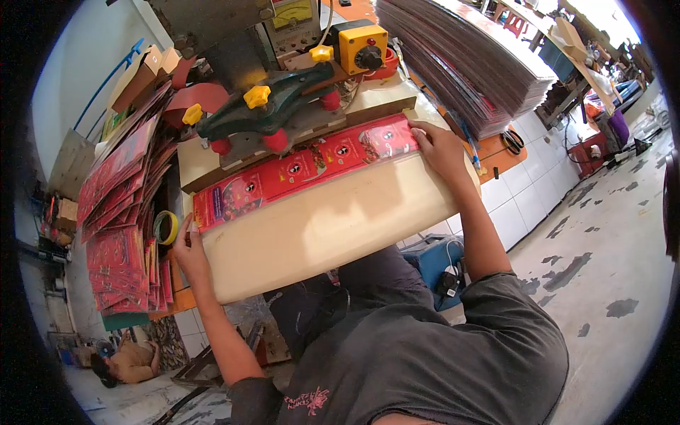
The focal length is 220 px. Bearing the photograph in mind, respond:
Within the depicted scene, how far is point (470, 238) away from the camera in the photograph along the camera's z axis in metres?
0.386

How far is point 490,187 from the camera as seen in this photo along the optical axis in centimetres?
130.3

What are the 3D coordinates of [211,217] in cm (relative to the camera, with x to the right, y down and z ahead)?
(-30.6, 2.3, 41.8)

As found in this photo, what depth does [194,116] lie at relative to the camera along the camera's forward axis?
0.245 metres

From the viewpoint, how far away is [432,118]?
468 mm

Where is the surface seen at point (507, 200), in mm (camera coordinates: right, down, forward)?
(1165, -45, 1278)

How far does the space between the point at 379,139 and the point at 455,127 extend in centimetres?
20.3

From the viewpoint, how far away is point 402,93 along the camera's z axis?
48.8 cm

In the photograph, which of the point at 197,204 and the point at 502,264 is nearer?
the point at 502,264

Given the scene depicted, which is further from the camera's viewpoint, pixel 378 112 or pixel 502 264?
pixel 378 112

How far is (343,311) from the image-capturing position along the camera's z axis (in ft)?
1.584

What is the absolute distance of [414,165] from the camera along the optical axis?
0.434 meters

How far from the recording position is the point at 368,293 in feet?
1.617

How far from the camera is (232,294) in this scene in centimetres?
38.5

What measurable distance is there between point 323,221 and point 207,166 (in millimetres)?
337

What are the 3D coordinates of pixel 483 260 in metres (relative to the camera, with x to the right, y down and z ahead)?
(0.268, 0.106, 0.362)

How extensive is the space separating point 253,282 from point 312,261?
134 mm

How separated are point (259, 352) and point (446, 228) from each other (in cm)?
138.3

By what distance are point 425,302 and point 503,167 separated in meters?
0.403

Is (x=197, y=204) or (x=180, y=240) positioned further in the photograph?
(x=197, y=204)

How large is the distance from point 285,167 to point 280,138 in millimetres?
108
